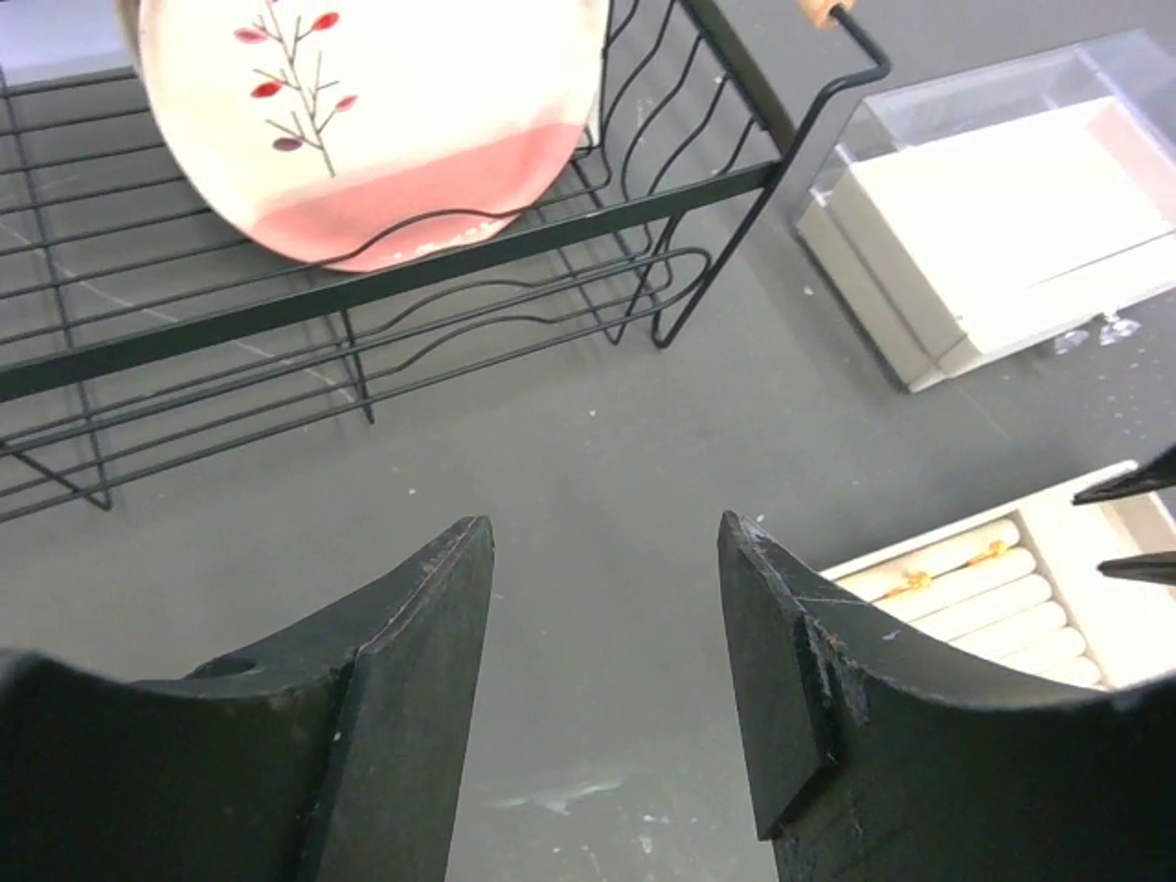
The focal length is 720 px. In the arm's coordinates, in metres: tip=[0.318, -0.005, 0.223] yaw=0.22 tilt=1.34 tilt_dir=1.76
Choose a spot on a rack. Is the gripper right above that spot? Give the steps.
Rack: at (166, 344)
Going straight down, the gripper lands at: (549, 682)
Gap right in the picture: about -0.127 m
Gap up in the picture: about 0.073 m
Picture right, in the arm's axes = (cos(yaw), sin(yaw)) = (cos(0.22), sin(0.22)) = (0.976, 0.218)
Picture up, in the arm's axes = (-sin(yaw), cos(yaw)) = (-0.218, 0.976)
Move = gap right * picture right + gap up * picture up = -0.127 * (0.976, 0.218) + 0.073 * (-0.218, 0.976) = (-0.140, 0.044) m
Target = tip + move = (0.318, -0.005) + (-0.140, 0.044) = (0.178, 0.039) m
Distance to move = sqrt((-0.140)^2 + 0.044^2) = 0.147 m
Lined up (within 0.02 m)? 0.147 >= 0.02, so no
